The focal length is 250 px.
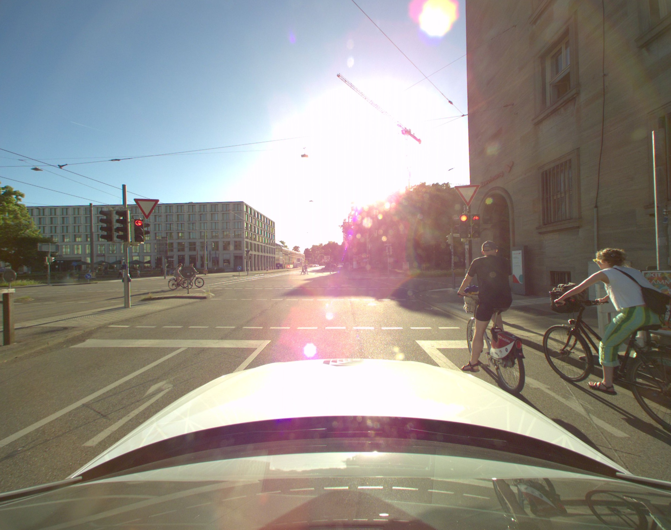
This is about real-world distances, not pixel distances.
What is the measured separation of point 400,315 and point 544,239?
251 inches

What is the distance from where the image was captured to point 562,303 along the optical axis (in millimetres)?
3132

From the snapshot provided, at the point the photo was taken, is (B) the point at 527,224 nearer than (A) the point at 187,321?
No

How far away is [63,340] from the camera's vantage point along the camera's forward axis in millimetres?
5293

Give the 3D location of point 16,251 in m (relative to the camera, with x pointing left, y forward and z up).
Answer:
(48.75, 37.83, 1.73)

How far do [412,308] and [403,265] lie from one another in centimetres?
3895

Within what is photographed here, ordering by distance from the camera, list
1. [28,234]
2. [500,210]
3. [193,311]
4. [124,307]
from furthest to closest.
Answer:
[28,234]
[500,210]
[124,307]
[193,311]

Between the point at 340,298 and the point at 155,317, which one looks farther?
the point at 340,298

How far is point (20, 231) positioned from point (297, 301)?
51.3m

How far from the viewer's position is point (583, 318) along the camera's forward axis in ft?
10.1

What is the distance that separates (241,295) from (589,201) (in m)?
14.0

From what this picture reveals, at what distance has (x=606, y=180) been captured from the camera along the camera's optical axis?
277 inches

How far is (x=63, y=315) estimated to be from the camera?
8007mm

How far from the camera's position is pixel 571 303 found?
3.09 m

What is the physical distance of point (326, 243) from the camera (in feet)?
261

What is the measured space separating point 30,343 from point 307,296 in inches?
354

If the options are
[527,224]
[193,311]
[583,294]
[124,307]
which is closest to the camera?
[583,294]

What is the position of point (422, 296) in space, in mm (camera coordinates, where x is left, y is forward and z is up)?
(-3963, 12167, -1559)

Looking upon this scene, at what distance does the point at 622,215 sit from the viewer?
21.7ft

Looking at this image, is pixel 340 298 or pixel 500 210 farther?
pixel 500 210

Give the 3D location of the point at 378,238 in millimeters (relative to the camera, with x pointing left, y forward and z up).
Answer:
(-6767, 43994, 4244)

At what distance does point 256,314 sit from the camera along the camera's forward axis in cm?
802

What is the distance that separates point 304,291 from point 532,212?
11.4m
